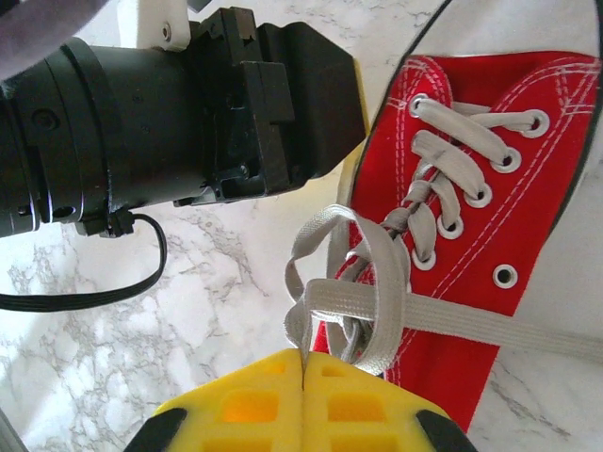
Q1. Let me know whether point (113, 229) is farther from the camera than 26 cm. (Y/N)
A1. N.

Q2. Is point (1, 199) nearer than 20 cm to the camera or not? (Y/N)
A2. Y.

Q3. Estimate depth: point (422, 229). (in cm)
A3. About 14.2 cm.

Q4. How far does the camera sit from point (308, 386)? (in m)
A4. About 0.072 m.

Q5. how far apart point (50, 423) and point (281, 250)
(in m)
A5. About 0.263 m.

